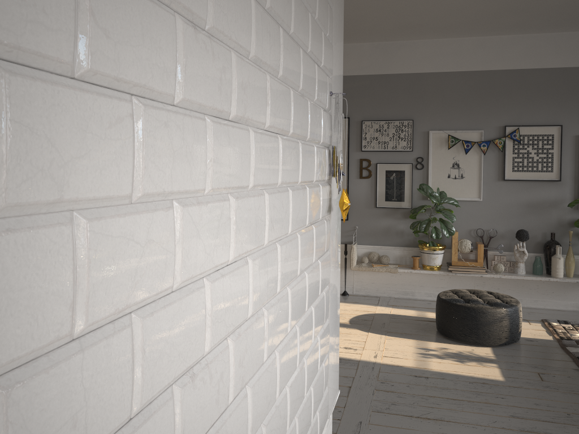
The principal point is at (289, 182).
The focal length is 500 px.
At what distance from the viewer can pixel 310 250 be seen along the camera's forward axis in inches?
56.0

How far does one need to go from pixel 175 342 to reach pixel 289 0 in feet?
2.69

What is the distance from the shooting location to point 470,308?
4.25 metres

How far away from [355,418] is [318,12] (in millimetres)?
2451

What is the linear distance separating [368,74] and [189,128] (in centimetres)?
550

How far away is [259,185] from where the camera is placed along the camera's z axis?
0.97m

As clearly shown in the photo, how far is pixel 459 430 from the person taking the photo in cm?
285

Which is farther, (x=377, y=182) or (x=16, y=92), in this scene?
(x=377, y=182)

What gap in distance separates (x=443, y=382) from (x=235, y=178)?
3.24 metres

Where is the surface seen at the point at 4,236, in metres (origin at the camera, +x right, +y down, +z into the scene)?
(-0.21, 0.04, 0.37)

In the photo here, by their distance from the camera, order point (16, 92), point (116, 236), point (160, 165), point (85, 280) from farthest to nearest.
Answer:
point (160, 165) → point (116, 236) → point (85, 280) → point (16, 92)

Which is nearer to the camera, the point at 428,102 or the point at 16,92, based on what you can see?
the point at 16,92

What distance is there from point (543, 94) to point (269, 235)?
5.35 meters

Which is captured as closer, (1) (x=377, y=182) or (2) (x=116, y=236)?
(2) (x=116, y=236)

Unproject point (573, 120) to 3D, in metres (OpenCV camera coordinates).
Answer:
(3.06, -0.67, 5.38)

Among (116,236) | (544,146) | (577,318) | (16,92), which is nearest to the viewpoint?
(16,92)

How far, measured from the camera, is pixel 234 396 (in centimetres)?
85

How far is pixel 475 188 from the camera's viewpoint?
18.5 feet

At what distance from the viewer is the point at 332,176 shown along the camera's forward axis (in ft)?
5.56

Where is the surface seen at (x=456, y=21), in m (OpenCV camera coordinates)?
(1.68, -1.63, 5.04)

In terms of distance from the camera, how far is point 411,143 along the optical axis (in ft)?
19.0

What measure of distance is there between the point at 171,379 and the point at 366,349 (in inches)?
148

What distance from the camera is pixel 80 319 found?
46 cm
